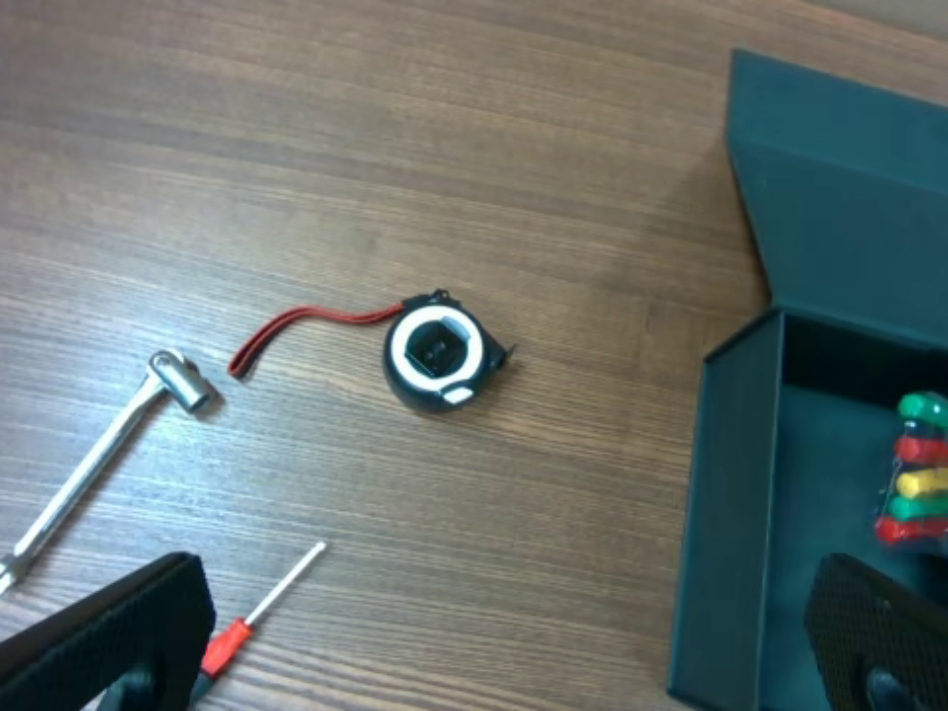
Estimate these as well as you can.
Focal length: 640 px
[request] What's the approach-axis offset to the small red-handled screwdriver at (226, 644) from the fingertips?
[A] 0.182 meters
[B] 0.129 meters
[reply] [B] 0.129 meters
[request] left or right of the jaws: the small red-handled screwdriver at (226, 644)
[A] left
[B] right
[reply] [A] left
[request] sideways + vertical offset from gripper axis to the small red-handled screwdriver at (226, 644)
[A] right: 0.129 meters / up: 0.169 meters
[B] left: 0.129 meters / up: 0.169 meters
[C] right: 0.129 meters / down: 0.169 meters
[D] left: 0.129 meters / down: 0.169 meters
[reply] [D] left: 0.129 meters / down: 0.169 meters
